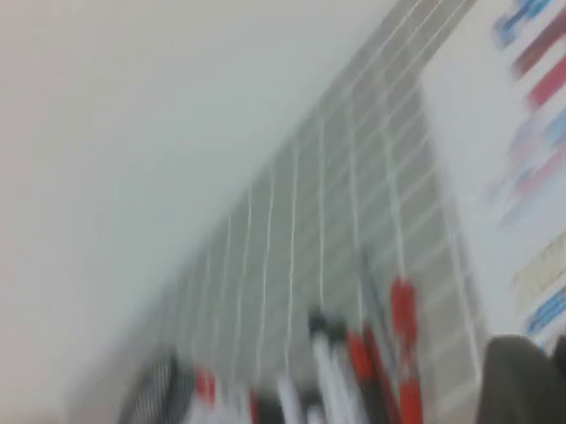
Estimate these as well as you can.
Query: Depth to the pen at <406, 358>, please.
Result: 16.0 in
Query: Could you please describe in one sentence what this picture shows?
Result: A blurry, tilted view shows a greyish surface with several slim red, white and dark pen-like items near the bottom, a white sheet with red and blue marks at the right, and a plain pale area at the upper left.
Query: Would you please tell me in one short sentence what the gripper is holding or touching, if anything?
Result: The gripper does not appear to be holding anything that can be clearly seen.
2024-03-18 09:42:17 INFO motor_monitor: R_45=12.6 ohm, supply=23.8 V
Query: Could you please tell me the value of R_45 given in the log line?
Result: 12.6 ohm
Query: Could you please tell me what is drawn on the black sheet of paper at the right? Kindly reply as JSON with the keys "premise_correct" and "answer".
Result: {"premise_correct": false, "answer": "The sheet at the right is white, not black, and it has blurry red and blue marks on it."}
